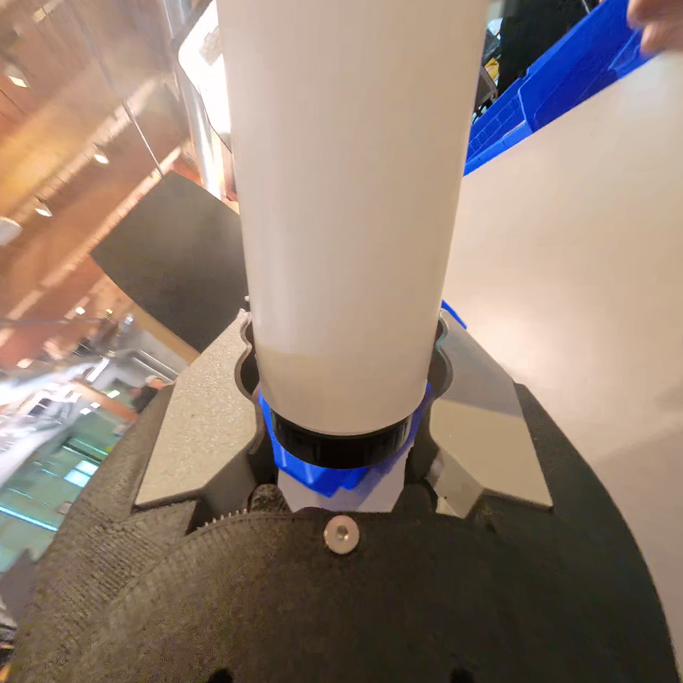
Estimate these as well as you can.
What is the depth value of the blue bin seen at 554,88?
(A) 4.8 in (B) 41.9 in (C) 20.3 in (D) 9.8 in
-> (C) 20.3 in
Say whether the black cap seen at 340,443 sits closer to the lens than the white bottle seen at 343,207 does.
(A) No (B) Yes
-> (A) No
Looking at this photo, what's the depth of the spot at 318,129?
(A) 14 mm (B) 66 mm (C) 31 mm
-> (B) 66 mm
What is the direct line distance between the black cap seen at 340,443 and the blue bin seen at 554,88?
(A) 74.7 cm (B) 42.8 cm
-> (A) 74.7 cm
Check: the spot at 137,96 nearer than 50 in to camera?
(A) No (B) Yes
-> (A) No
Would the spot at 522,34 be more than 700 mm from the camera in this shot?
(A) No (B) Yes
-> (B) Yes
